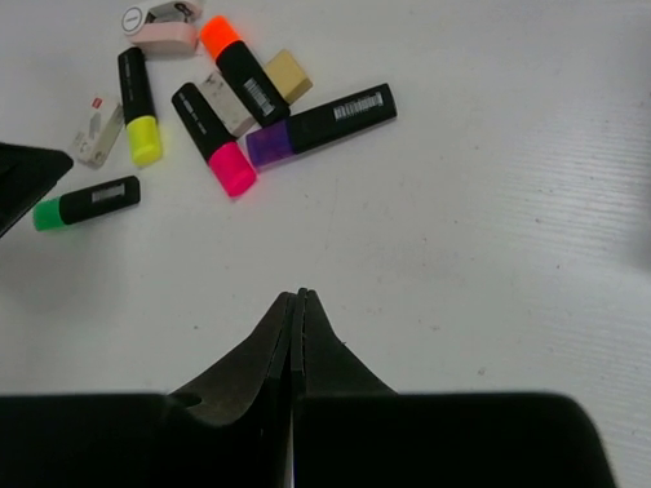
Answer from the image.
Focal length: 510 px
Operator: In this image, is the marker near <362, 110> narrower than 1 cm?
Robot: no
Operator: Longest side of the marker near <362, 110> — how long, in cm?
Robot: approx. 10.4 cm
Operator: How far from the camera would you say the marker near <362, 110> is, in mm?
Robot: approx. 328 mm
